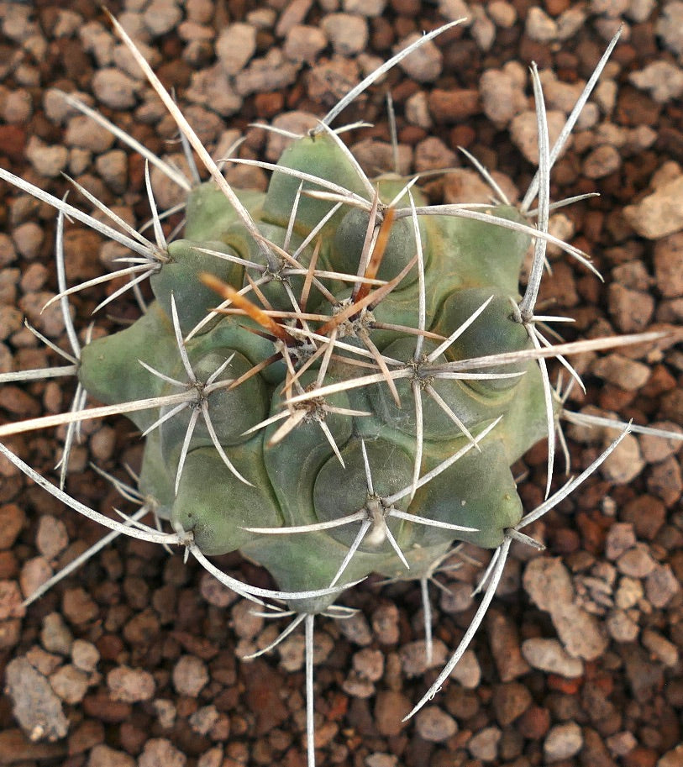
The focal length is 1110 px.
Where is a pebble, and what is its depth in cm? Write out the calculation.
Location: (564, 607)
Edge pixels: (532, 559), (596, 658)
Size in pixels = sqrt((596 - 532)**2 + (658 - 559)**2) = 118 px
Real size ~ 1.9 cm
Distance from the camera = focal length * real size / size in pixels = 1110 * 1.9 / 118 = 17.9 cm
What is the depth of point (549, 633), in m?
0.182
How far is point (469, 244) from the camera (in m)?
0.149
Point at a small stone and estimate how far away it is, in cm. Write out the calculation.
Location: (34, 702)
Edge pixels: (11, 660), (55, 739)
Size in pixels = sqrt((55 - 11)**2 + (739 - 660)**2) = 90 px
Real size ~ 1.4 cm
Distance from the camera = focal length * real size / size in pixels = 1110 * 1.4 / 90 = 17.3 cm
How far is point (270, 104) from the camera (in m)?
0.199
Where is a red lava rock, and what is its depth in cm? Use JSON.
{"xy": [391, 711], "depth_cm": 17.8}
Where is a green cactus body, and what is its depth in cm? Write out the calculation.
Location: (261, 396)
Edge pixels: (93, 342), (543, 433)
Size in pixels = sqrt((543 - 93)**2 + (433 - 342)**2) = 459 px
Real size ~ 5.8 cm
Distance from the camera = focal length * real size / size in pixels = 1110 * 5.8 / 459 = 14.0 cm
